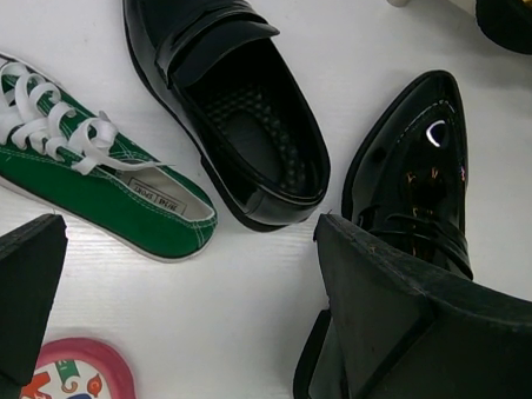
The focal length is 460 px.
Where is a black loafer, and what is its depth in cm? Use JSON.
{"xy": [206, 57], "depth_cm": 32.1}
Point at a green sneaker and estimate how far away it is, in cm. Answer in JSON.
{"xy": [1, 112], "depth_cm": 33.5}
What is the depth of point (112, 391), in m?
0.321
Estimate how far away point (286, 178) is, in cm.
35.1
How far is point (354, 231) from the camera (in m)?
0.122
